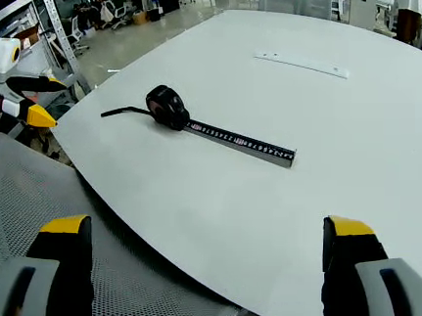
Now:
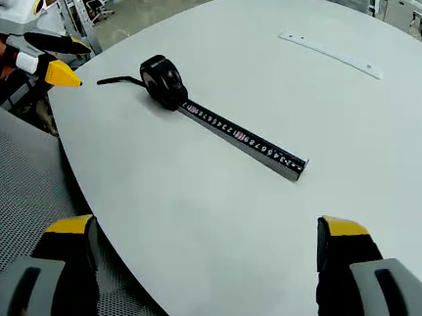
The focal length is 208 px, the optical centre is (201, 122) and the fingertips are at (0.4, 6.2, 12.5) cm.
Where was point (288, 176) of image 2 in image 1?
[282, 164]
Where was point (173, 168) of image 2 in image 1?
[190, 175]
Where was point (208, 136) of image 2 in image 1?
[213, 146]
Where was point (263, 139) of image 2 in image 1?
[258, 140]
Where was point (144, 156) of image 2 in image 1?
[163, 169]
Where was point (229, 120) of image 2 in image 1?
[229, 131]
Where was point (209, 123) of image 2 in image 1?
[212, 136]
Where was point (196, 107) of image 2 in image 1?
[199, 124]
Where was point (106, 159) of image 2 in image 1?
[129, 178]
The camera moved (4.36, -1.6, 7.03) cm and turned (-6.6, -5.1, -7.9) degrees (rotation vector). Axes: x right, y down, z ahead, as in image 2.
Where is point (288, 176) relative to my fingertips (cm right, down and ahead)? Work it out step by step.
In image 1: (282, 164)
Lens distortion: large, but it has little effect on this depth
Corrected for the turn = (282, 164) rotated by (6.6, 5.1, 7.9) degrees = (297, 153)
Disparity in y = 153 − 176 = -23 px
Pixels from centre = 153 − 122 = 31 px
Depth = (focal length × move down − pixels from centre × move ahead) ÷ disparity = (208 × (-1.6) − 31 × 7.03) ÷ (-23) = (-332.8 − 217.93) ÷ (-23) = -550.73 ÷ (-23) = 23.9 cm
Right of the camera ≈ 10.9 cm
Down from the camera ≈ 6.8 cm
From the fingertips = (right, down, depth) − fingertips = (10.9, 6.8, 23.9) − (0.4, 6.2, 12.5) = (10.5, 0.6, 11.4) cm
Between the fingers? no
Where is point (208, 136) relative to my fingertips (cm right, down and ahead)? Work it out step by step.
In image 1: (213, 146)
Lens distortion: small
Corrected for the turn = (213, 146) rotated by (6.6, 5.1, 7.9) degrees = (230, 125)
Disparity in x = 230 − 208 = 22 px
Pixels from centre = 230 − 201 = 29 px
Depth = (focal length × move right − pixels from centre × move ahead) ÷ disparity = (208 × 4.36 − 29 × 7.03) ÷ 22 = (906.88 − 203.87) ÷ 22 = 703.01 ÷ 22 = 32.0 cm
Right of the camera = (x − centre x) × depth ÷ focal length = (208 − 201) × 32.0 ÷ 208 = 1.1 cm
Down from the camera = (y − centre y) × depth ÷ focal length = (136 − 122) × 32.0 ÷ 208 = 2.2 cm
From the fingertips = (right, down, depth) − fingertips = (1.1, 2.2, 32.0) − (0.4, 6.2, 12.5) = (0.7, -4.0, 19.5) cm
Between the fingers? no
